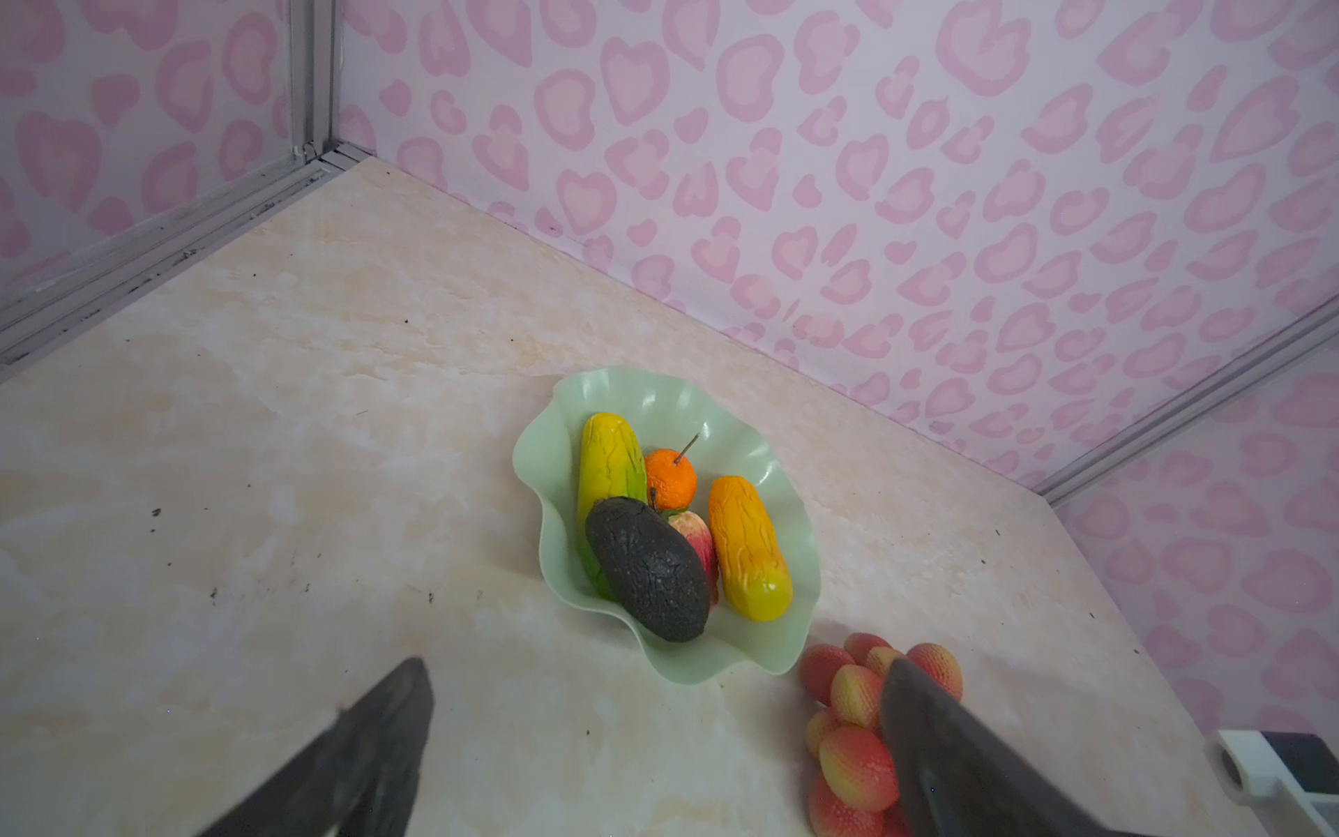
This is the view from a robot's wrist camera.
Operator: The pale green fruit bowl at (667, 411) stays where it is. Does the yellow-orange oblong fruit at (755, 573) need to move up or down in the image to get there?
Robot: up
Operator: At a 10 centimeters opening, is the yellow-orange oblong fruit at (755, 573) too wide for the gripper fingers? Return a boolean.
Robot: False
